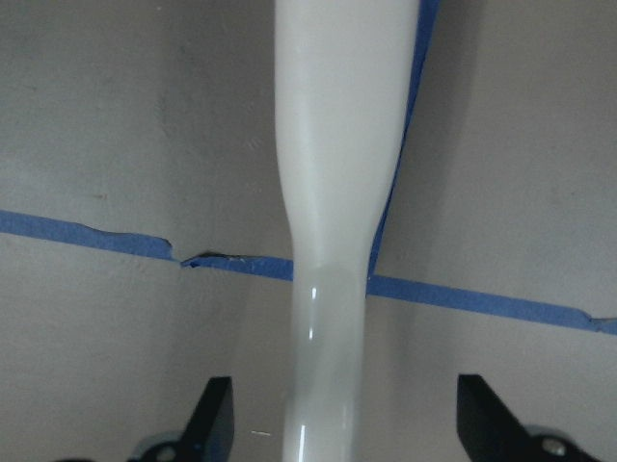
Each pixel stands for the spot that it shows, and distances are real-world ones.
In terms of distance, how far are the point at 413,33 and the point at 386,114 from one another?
0.02 metres

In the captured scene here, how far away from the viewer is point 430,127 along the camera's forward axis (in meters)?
0.18

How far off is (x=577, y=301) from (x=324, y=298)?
0.458 feet

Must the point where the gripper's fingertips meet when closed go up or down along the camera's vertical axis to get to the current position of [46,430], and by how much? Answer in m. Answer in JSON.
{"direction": "down", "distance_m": 0.042}

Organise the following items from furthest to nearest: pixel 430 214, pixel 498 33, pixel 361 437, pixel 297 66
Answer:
pixel 361 437 > pixel 430 214 > pixel 498 33 > pixel 297 66

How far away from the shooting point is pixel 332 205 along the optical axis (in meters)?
0.12

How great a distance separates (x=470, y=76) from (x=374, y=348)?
0.411ft

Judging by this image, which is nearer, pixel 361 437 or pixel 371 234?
pixel 371 234

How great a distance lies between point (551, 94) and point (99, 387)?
0.24 metres

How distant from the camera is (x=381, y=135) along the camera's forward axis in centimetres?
12.5

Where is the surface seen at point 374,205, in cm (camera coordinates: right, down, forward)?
(1.8, -0.7, 13.0)

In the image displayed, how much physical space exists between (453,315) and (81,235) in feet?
0.55

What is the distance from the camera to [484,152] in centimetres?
18.1

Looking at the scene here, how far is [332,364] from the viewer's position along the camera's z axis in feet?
0.43

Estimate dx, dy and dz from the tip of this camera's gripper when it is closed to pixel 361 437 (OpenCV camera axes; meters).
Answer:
(0.013, 0.046, 0.065)

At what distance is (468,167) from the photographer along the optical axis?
0.599 ft

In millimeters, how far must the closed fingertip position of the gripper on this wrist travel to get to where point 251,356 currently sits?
65

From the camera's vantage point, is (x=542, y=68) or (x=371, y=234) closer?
(x=371, y=234)

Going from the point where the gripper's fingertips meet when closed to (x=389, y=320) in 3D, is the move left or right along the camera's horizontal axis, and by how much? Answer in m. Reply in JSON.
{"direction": "right", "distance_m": 0.024}

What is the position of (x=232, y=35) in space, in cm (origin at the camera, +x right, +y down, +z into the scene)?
(-3.1, -7.3, 16.7)

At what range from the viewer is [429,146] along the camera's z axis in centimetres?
18.0

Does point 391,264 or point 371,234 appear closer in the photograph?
point 371,234

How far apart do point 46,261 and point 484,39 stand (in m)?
0.20

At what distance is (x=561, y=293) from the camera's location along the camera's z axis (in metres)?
0.20

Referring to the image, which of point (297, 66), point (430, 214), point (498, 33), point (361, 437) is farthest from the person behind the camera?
point (361, 437)

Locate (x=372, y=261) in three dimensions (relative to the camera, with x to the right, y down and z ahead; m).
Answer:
(0.025, 0.015, 0.194)

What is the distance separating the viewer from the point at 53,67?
17.0cm
